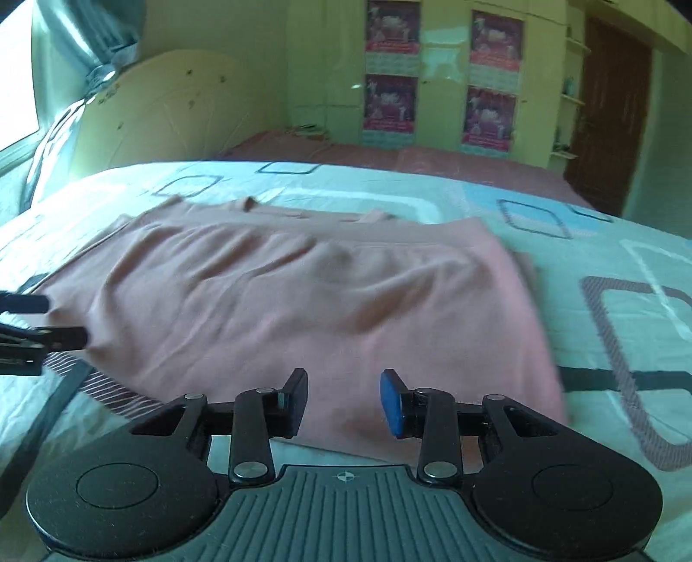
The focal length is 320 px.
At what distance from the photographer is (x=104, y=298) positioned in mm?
231

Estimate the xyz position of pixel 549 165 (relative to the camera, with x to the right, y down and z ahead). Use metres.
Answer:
(1.641, -1.076, 2.064)

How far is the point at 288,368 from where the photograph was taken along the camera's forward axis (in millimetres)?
203

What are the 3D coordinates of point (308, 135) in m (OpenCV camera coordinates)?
(-0.278, -1.209, 2.161)

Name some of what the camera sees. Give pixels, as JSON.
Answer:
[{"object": "maroon mattress", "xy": [389, 160]}]

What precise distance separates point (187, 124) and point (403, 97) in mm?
1562

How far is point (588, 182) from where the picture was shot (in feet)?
7.479

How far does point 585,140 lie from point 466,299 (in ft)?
10.215

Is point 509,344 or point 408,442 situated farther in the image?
point 509,344

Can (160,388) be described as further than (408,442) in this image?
Yes

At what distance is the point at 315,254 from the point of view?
0.928ft

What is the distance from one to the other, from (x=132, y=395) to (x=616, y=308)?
0.449 meters

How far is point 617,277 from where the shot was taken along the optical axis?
0.301 meters

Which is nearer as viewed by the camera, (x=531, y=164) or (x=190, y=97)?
(x=190, y=97)

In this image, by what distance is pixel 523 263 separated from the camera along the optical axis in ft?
0.956

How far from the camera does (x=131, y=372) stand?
189mm

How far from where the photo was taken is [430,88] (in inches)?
75.90

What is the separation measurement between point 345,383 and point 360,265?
4.73 inches
